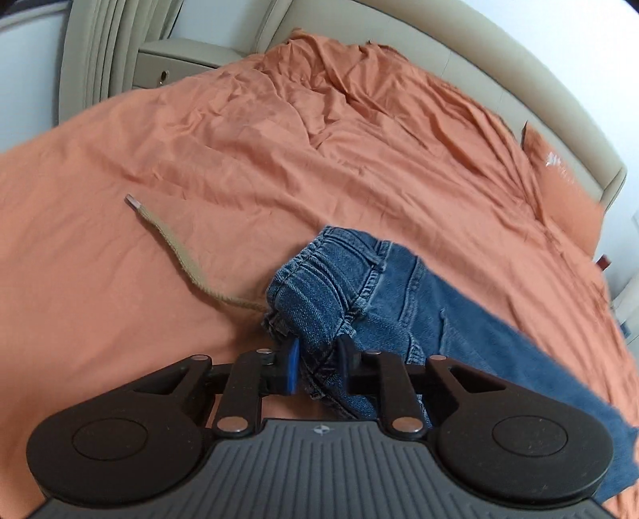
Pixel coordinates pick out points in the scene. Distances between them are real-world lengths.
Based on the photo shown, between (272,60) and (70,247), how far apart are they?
82.8cm

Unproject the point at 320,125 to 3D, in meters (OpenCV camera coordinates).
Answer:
(0.001, -0.254, 0.503)

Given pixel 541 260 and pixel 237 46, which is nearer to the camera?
pixel 541 260

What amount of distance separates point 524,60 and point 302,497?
4.780 ft

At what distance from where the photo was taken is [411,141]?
63.7 centimetres

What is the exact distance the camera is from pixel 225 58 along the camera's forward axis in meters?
0.894

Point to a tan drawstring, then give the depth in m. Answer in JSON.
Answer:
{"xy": [175, 246], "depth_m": 0.197}

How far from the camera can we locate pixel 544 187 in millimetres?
915

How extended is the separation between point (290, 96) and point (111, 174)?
0.456 meters

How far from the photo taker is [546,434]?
45mm

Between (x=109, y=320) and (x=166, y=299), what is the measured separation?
41mm

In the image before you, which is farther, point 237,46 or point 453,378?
point 237,46

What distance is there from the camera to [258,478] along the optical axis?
44 mm

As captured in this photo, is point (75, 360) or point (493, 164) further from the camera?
point (493, 164)

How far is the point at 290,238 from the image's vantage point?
268 millimetres

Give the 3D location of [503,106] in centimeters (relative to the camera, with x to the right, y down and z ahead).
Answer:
(75.5, -65.3, 93.5)

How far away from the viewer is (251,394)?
73mm

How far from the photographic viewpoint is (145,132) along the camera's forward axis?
279 millimetres
